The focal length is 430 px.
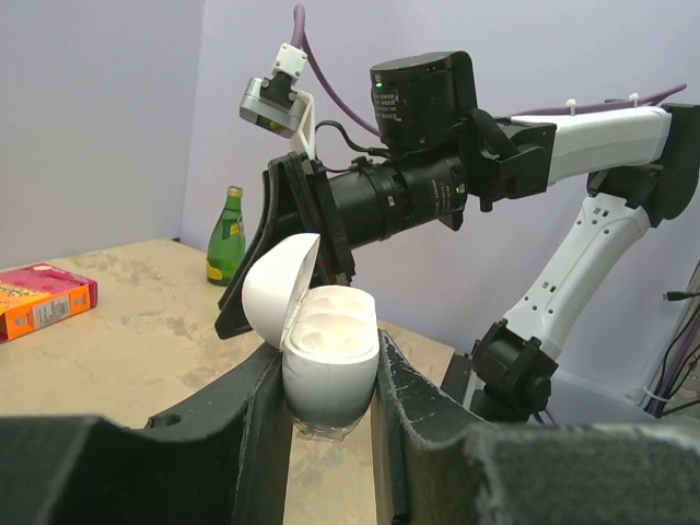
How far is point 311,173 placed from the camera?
27.0cm

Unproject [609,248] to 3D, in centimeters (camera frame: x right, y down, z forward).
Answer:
(28.5, -1.9, 47.6)

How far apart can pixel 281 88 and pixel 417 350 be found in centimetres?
56.4

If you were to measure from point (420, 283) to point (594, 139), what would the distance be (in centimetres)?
48.6

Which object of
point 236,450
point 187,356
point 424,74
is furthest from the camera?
point 187,356

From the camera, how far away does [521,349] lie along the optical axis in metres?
0.488

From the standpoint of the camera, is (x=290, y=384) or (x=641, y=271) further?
(x=641, y=271)

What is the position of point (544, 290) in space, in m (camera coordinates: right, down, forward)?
(0.219, 0.028, 0.498)

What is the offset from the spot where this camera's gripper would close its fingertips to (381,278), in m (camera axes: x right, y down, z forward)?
(0.057, 0.000, 0.718)

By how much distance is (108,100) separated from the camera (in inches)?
29.61

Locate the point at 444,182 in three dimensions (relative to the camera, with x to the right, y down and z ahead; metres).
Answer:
(0.064, -0.061, 0.311)

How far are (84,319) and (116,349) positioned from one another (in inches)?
3.56

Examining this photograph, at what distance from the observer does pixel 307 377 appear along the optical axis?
0.100m

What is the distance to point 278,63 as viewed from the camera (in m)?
0.275

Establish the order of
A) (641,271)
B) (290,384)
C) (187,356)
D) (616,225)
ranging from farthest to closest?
(641,271) → (187,356) → (616,225) → (290,384)

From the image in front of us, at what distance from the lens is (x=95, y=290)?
628 millimetres

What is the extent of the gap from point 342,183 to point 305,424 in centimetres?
21.7

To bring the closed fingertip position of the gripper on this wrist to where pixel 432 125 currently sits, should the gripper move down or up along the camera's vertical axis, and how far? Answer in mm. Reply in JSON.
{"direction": "up", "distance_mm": 120}

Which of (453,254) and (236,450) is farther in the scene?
(453,254)

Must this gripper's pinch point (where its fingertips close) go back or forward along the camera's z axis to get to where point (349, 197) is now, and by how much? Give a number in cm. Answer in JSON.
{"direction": "forward", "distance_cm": 14.7}

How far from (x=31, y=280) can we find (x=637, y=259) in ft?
3.029

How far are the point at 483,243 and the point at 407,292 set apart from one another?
178 millimetres

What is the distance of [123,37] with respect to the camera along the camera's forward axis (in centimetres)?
73.6

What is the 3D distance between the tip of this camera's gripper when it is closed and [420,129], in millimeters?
189

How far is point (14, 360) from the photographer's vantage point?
489 mm

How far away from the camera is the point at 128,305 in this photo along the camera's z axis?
66.5cm

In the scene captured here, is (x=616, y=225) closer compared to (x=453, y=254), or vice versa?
(x=616, y=225)
